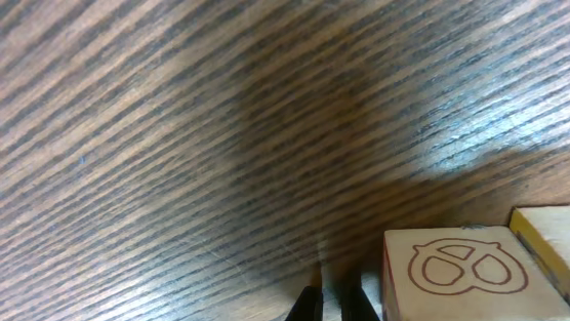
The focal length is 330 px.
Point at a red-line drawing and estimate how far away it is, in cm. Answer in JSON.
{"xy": [441, 249], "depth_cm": 7.6}
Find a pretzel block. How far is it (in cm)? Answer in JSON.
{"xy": [477, 314], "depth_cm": 6.0}
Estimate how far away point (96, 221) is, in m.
0.09
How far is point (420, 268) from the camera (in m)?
0.07
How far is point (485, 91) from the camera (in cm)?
6.6
